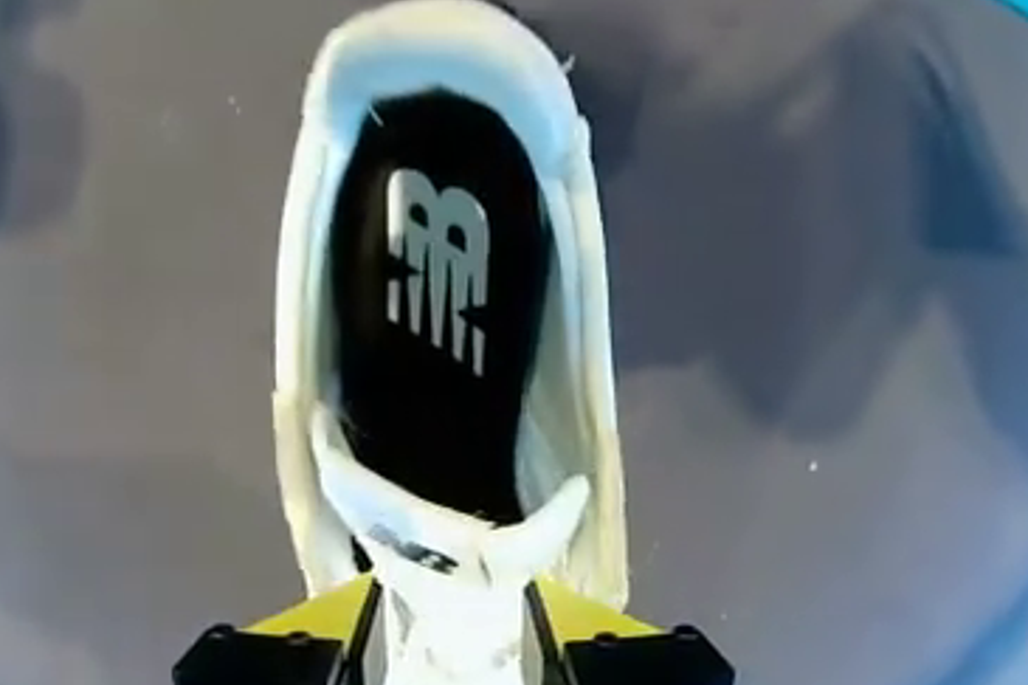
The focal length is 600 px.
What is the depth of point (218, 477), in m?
0.232
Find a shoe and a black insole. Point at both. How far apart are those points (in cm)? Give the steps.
Shoe: at (446, 401), depth ~ 17.9 cm
Black insole: at (437, 308), depth ~ 17.2 cm
Difference in the image plane ~ 2.8 cm
Depth difference = 17.9 - 17.2 = 0.7 cm
Total distance = sqrt(difference in the image plane**2 + depth difference**2) = sqrt(2.8**2 + 0.7**2) = 2.9 cm
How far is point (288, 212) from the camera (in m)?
0.126
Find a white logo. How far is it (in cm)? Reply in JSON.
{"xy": [437, 232], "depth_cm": 16.4}
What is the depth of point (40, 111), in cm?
18.7
